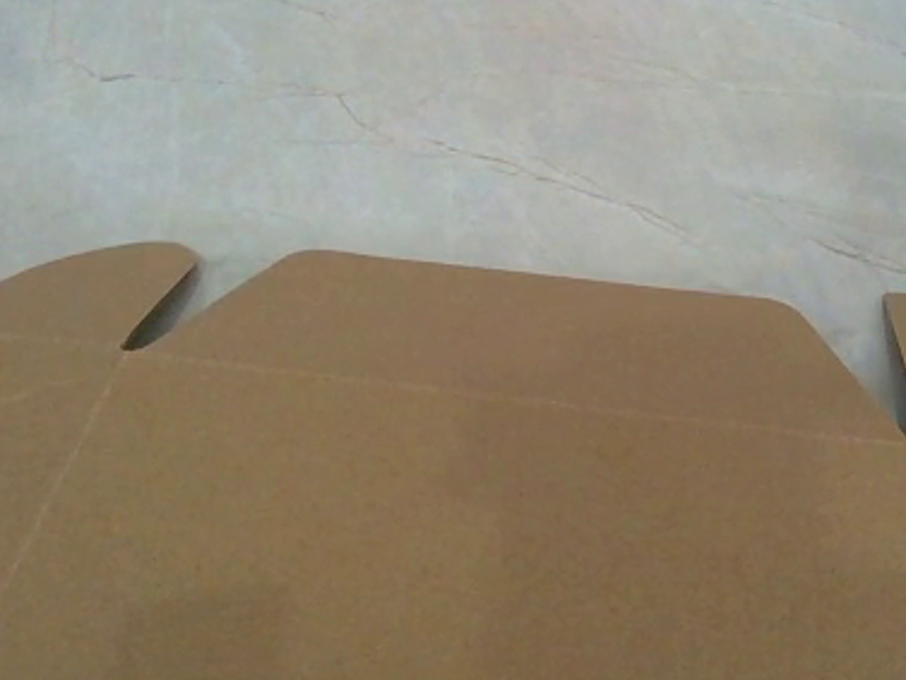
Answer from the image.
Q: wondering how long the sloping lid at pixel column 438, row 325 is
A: It measures roughly 13.6cm.
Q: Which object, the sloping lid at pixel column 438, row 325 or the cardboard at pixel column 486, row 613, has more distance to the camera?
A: The sloping lid, by depth.
